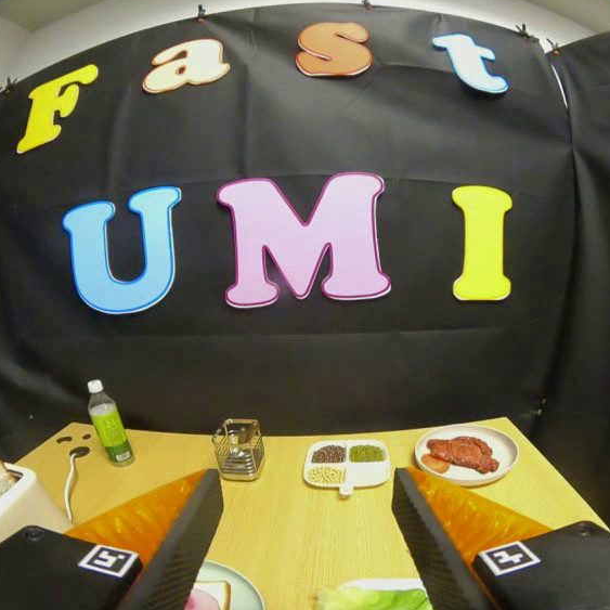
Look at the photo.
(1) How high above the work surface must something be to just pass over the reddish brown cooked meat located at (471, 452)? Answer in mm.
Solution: around 49 mm
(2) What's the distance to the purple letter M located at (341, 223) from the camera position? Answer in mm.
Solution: around 729 mm
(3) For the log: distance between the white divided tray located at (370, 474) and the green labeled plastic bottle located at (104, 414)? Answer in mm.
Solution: around 532 mm
